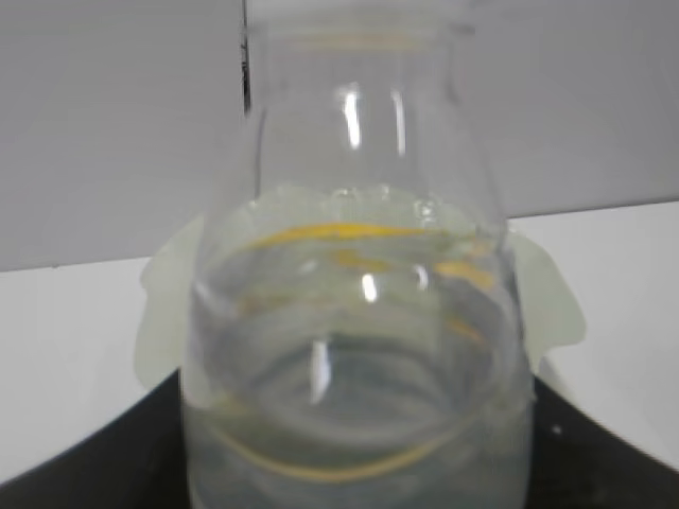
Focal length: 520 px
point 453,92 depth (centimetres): 36.0
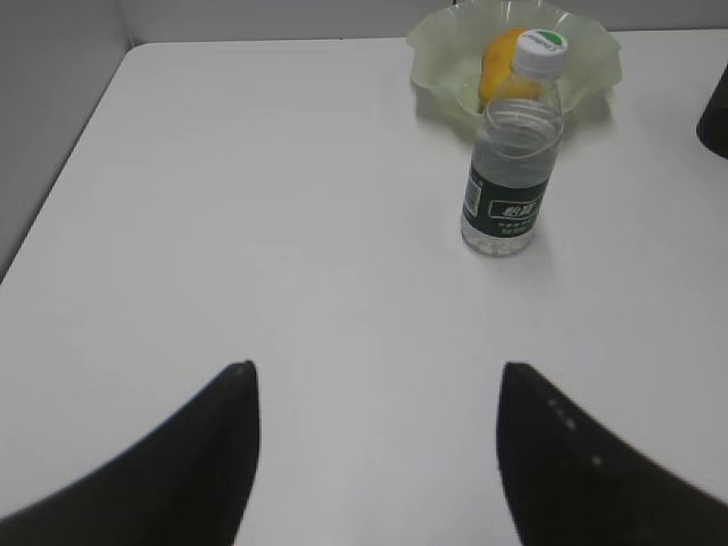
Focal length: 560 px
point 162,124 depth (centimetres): 57.6
